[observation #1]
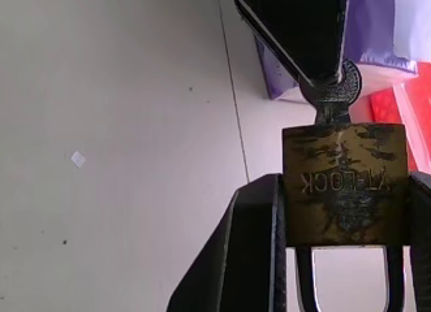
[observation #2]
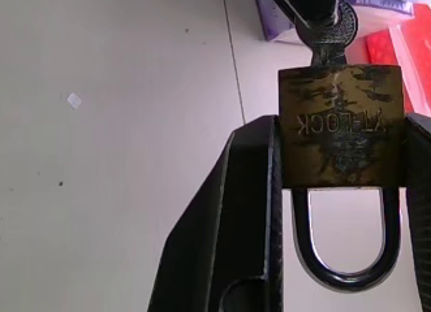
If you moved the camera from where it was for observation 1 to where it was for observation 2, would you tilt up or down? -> down
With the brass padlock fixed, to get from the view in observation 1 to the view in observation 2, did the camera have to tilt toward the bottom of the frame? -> yes
